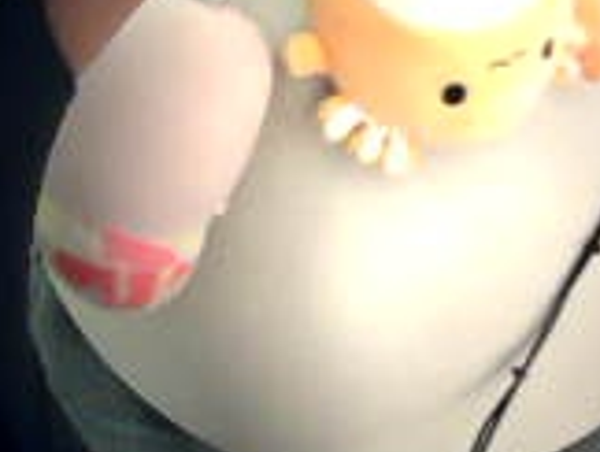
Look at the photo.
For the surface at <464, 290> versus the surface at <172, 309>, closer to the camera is the surface at <464, 290>.
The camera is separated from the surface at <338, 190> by 0.197 metres.
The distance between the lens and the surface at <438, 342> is 0.205 metres.
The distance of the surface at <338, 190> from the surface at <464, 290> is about 0.113 metres.
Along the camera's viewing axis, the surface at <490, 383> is 0.206 metres out.
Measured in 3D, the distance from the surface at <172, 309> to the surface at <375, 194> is 0.194 metres.
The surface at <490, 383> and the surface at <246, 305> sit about 0.207 metres from each other.
